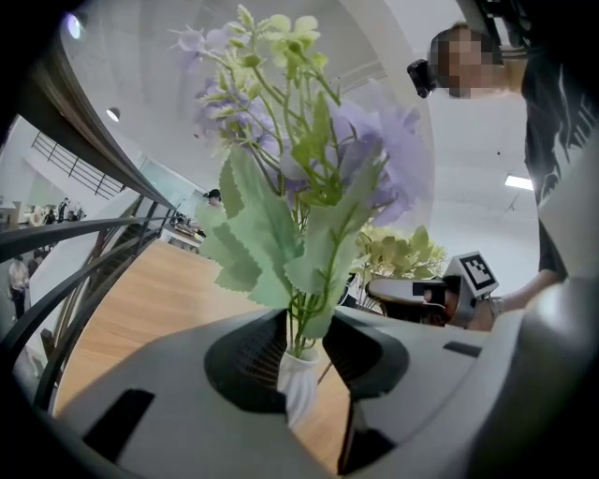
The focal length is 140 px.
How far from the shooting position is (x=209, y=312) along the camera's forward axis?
0.922ft

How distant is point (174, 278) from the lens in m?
0.343

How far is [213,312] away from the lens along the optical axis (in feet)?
0.959

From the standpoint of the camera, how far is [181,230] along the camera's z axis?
1386 millimetres

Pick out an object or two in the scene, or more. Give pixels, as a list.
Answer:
- vase (298,387)

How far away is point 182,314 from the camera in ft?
0.715

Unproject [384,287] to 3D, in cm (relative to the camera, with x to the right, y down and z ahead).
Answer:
(10.6, 6.1, 15.9)

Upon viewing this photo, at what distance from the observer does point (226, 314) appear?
315 mm

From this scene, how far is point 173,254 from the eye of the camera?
545mm

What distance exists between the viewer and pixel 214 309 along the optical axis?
31.1 centimetres
